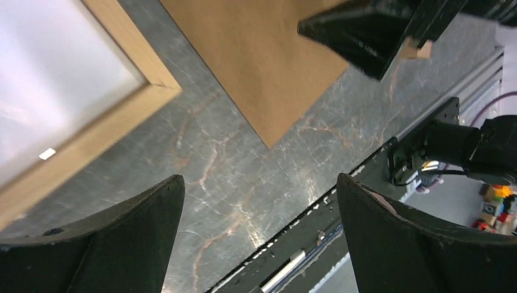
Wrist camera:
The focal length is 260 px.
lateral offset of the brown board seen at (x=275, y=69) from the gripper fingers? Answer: It's 0.6 in to the right.
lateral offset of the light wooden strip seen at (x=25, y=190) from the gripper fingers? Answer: It's 5.5 in to the left.
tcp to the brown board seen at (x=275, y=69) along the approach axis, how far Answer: Close to 5.2 in.
